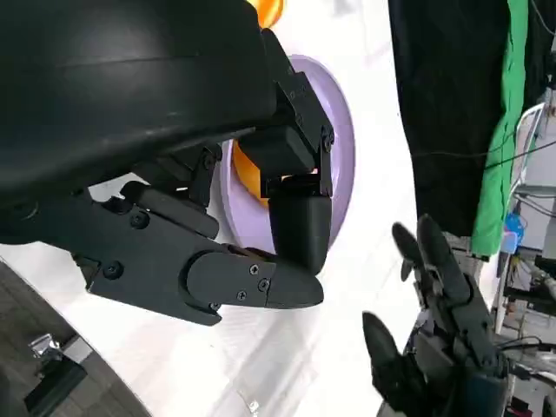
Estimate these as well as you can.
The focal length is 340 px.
If I'm looking through this camera, how far away is the spot at pixel 443,281?
A: 700mm B: 400mm C: 1225mm D: 229mm
D: 229mm

Pick the farther one: the spot at pixel 161,241 or the spot at pixel 126,366.
A: the spot at pixel 161,241 B: the spot at pixel 126,366
B: the spot at pixel 126,366

How far is the spot at pixel 5,340 located from the spot at pixel 443,281?
A: 1309mm B: 2958mm C: 871mm D: 1968mm
C: 871mm

The spot at pixel 126,366 to the spot at pixel 450,393, how far?
A: 214mm B: 302mm
A: 214mm

Could you work out the distance between the spot at pixel 161,241 and the spot at pixel 122,372?
A: 99mm B: 194mm
B: 194mm

how much farther is the spot at pixel 122,372 compared to the spot at pixel 41,142
A: 176mm B: 100mm
A: 176mm

